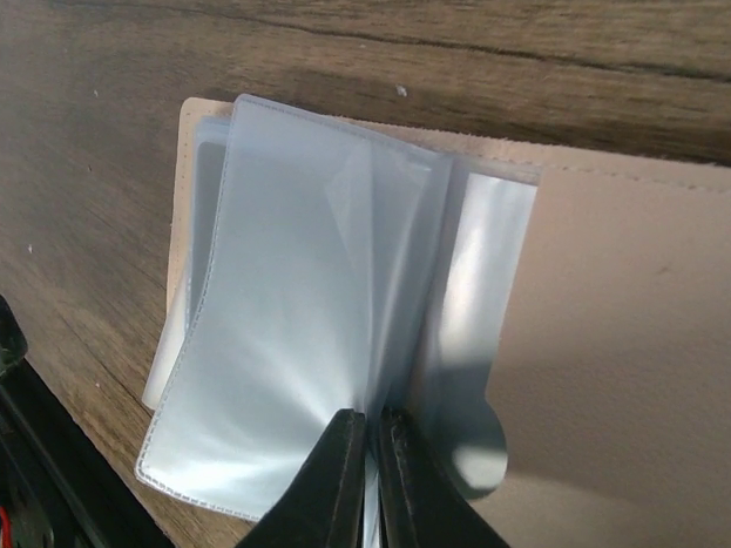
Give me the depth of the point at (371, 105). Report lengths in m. 0.095 m.
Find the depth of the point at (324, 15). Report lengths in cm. 9.9 cm.
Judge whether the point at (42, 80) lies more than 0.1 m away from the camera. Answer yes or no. Yes.
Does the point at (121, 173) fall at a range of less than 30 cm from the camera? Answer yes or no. Yes.
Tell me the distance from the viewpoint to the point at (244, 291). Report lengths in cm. 10.9 cm.
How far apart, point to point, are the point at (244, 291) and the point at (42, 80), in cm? 16.9 cm.
